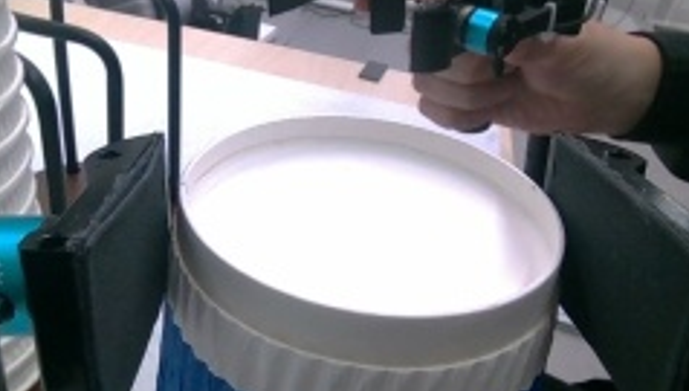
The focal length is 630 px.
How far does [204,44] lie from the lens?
604mm

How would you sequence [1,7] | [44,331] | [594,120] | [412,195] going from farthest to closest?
[594,120], [1,7], [412,195], [44,331]

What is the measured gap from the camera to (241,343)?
75mm

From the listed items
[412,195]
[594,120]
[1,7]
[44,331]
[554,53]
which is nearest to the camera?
[44,331]

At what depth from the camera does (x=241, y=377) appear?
0.254ft

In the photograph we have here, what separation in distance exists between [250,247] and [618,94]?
0.989ft

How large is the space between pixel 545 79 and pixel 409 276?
0.26 m

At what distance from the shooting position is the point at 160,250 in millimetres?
92

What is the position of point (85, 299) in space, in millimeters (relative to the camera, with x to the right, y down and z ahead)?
(-29, 12, 69)

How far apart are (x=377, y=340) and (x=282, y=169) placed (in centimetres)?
3.2

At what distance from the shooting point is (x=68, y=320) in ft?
0.23

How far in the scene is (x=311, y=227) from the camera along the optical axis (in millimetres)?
82

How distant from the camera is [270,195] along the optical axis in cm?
8.6

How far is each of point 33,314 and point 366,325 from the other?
38mm

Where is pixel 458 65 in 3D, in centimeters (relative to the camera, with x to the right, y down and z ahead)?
(5.4, -6.3, 30.3)

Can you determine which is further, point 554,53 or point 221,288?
point 554,53

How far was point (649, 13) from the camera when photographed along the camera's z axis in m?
3.22

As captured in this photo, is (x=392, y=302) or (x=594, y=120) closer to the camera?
(x=392, y=302)

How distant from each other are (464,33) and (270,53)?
1.371 feet

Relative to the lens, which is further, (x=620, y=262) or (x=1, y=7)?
(x=1, y=7)

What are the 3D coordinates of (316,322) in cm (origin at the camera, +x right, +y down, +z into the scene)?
(-0.3, 1.4, 6.9)

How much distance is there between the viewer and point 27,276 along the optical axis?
0.07 m

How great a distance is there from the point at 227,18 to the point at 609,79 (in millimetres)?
1817
